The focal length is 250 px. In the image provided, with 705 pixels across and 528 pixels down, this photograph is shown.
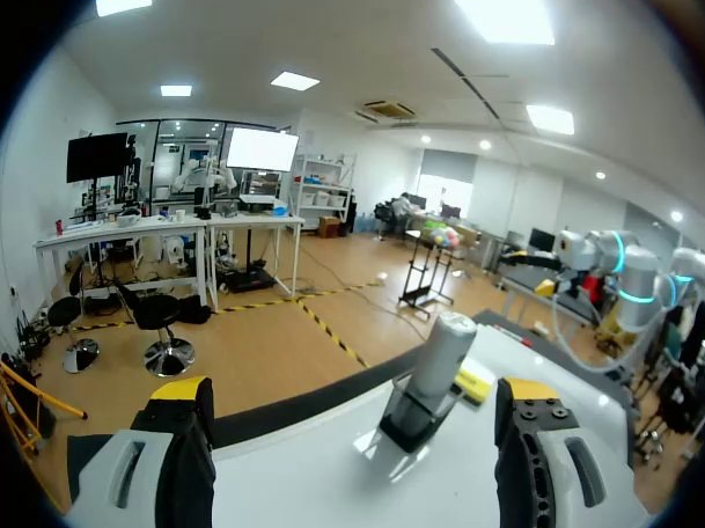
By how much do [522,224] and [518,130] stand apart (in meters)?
1.876

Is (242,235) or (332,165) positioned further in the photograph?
(332,165)

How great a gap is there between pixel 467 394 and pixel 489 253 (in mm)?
4704

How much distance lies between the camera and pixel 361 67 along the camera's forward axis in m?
2.255

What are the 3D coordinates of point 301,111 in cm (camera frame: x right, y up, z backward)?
(-101.0, 301.3, -409.6)

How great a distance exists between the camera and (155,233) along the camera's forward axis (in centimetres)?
125.1

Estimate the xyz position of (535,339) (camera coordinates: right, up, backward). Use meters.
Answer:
(0.589, -0.237, -0.600)

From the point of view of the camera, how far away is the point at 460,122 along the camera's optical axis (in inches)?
132.51

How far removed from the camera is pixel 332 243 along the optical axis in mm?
4314

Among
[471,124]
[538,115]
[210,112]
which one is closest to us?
[538,115]

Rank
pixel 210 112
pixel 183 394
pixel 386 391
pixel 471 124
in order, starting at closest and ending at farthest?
pixel 183 394
pixel 386 391
pixel 471 124
pixel 210 112

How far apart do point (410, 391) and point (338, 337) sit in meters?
1.585

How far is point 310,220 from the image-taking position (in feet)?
15.680

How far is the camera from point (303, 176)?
4.212 metres

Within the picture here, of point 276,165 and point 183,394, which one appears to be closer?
point 183,394

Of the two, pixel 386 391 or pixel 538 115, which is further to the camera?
pixel 538 115

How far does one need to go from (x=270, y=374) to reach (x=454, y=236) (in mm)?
1871

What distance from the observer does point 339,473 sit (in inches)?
8.60

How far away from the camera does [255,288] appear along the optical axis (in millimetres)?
2243

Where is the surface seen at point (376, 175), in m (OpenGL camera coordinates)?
(0.541, 2.009, -5.285)

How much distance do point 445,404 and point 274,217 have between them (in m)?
1.885

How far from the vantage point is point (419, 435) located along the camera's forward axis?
0.811ft

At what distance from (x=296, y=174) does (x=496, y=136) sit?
12.248ft
